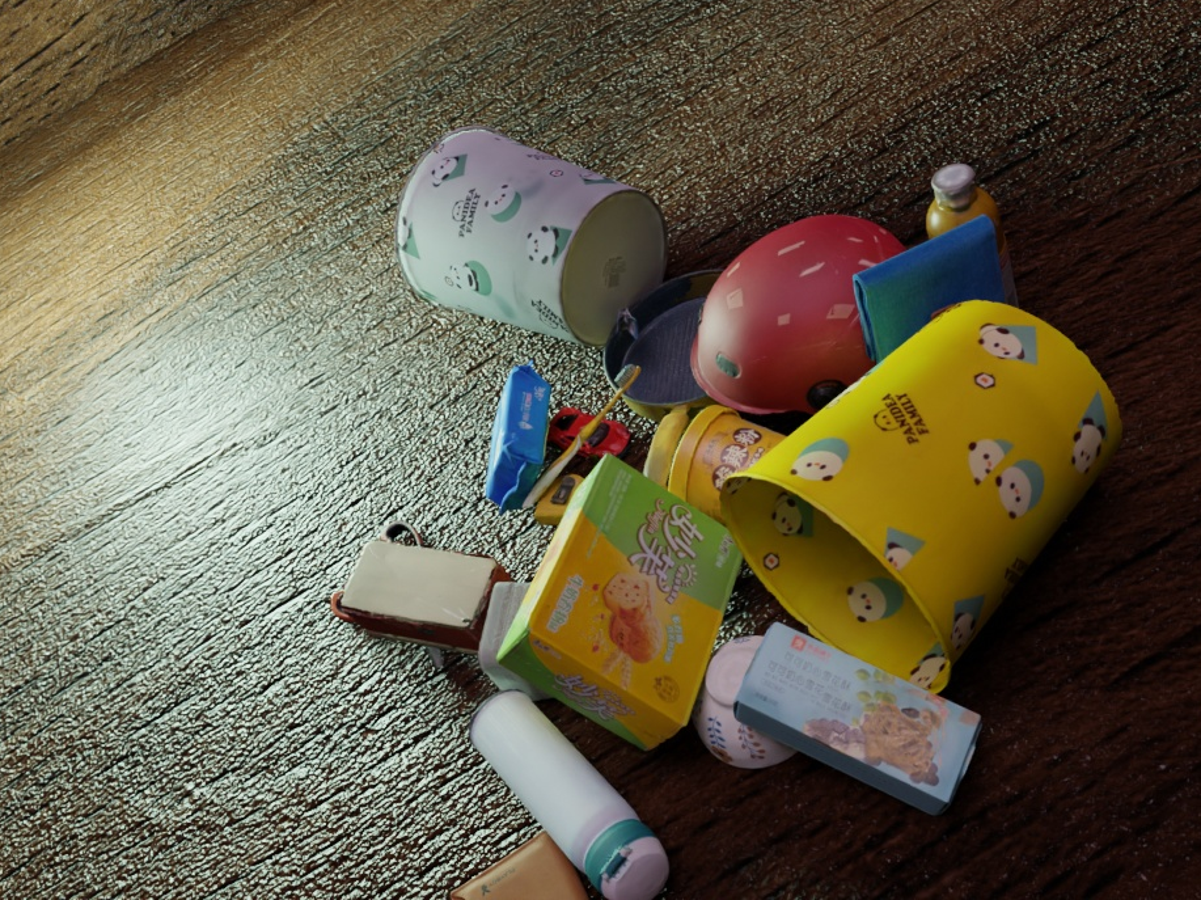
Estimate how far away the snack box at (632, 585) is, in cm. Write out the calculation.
Edges: (681, 499), (578, 713)
Actual size ~ 20.5 cm
Apparent size = sqrt((681 - 578)**2 + (713 - 499)**2) = 237 px
Focal length ~ 1200 px
Distance = focal length * actual size / apparent size = 1200 * 20.5 / 237 = 103.8 cm
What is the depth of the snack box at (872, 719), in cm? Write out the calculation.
Edges: (749, 666), (966, 769)
Actual size ~ 18.6 cm
Apparent size = sqrt((966 - 749)**2 + (769 - 666)**2) = 240 px
Distance = focal length * actual size / apparent size = 1200 * 18.6 / 240 = 93.0 cm
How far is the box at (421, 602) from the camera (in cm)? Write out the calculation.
Edges: (333, 595), (483, 626)
Actual size ~ 15.4 cm
Apparent size = sqrt((483 - 333)**2 + (626 - 595)**2) = 153 px
Distance = focal length * actual size / apparent size = 1200 * 15.4 / 153 = 120.8 cm
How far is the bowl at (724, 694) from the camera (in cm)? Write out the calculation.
Edges: (725, 643), (760, 769)
Actual size ~ 11.0 cm
Apparent size = sqrt((760 - 725)**2 + (769 - 643)**2) = 131 px
Distance = focal length * actual size / apparent size = 1200 * 11.0 / 131 = 100.8 cm
